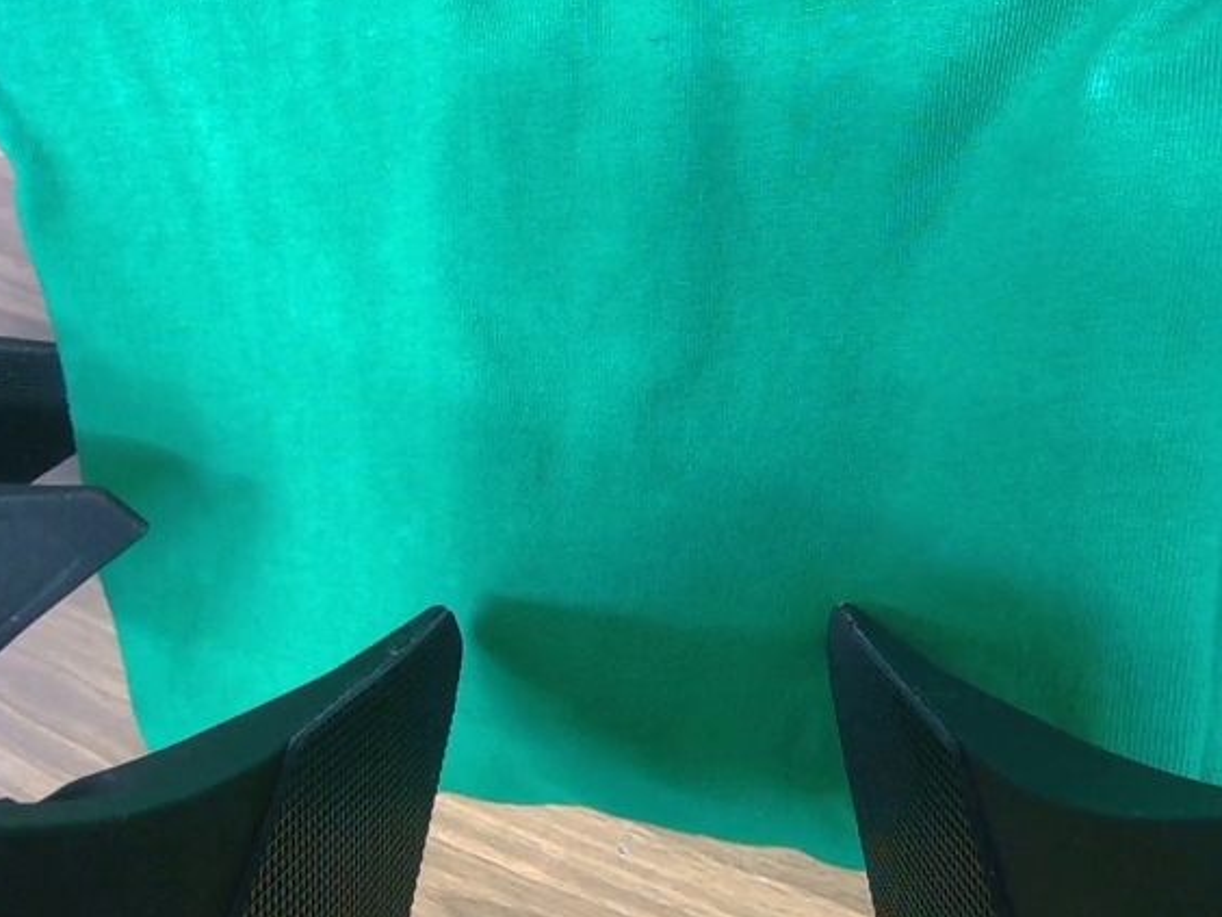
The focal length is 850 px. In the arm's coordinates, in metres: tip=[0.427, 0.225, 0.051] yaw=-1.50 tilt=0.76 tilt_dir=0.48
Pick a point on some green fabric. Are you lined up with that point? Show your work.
Green fabric: pixel (646, 324)
Where the gripper would land, going straight down: (665, 604)
Gap right in the picture ≈ -0.001 m
Gap up in the picture ≈ 0.052 m
Picture right, in the arm's axes = (cos(yaw), sin(yaw)) = (cos(-1.50), sin(-1.50)) = (0.071, -0.997)
Picture up, in the arm's axes = (-sin(yaw), cos(yaw)) = (0.997, 0.071)
Move = gap right × picture right + gap up × picture up = -0.001 × (0.071, -0.997) + 0.052 × (0.997, 0.071) = (0.052, 0.005) m
Target = tip + move = (0.427, 0.225) + (0.052, 0.005) = (0.479, 0.230) m
Length of the move = √(0.052² + 0.005²) = 0.052 m
Lined up (within 0.02 m)? 0.052 ≥ 0.02, so no
